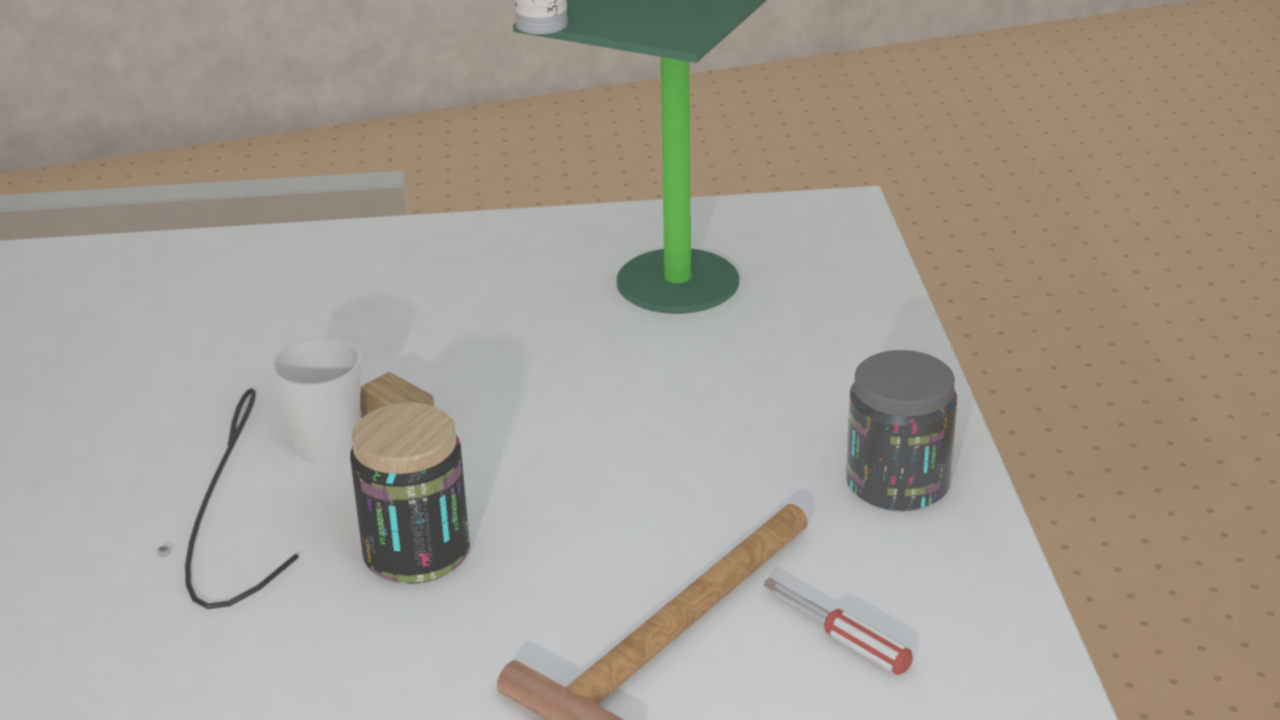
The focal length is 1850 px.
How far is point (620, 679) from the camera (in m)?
1.340
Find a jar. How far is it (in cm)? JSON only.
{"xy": [409, 493], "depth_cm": 140.8}
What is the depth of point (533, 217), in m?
1.981
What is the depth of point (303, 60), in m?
3.720
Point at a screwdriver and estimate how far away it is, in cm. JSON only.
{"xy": [851, 631], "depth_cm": 137.1}
